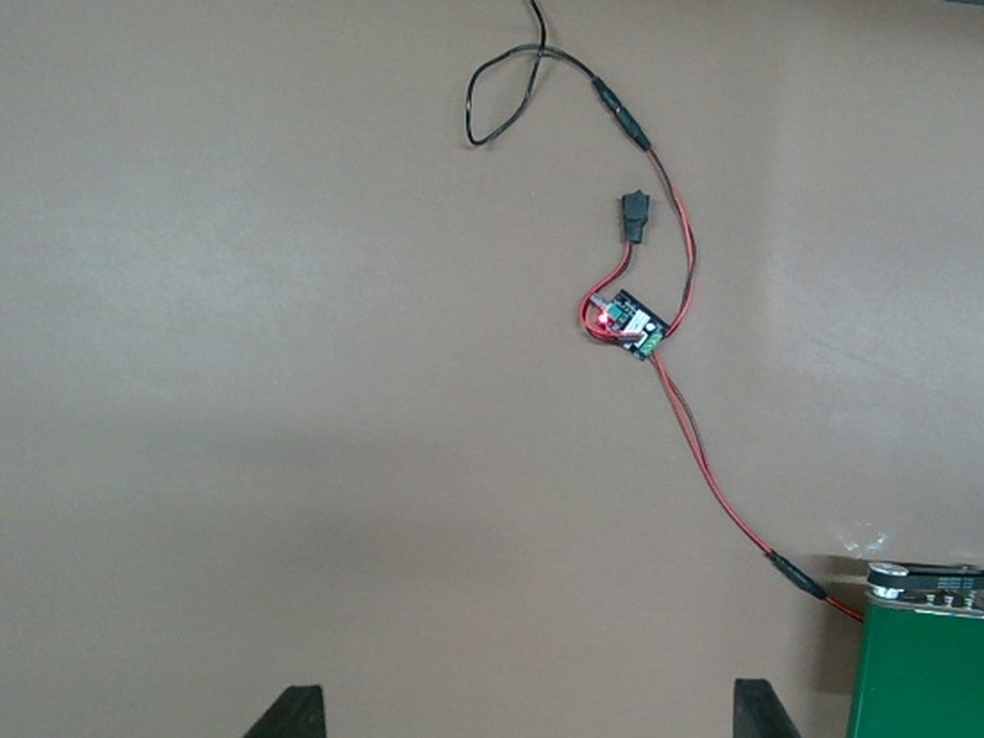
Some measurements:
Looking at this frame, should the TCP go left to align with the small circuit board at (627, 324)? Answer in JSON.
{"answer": false}
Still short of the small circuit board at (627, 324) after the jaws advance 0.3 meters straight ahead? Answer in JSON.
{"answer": true}
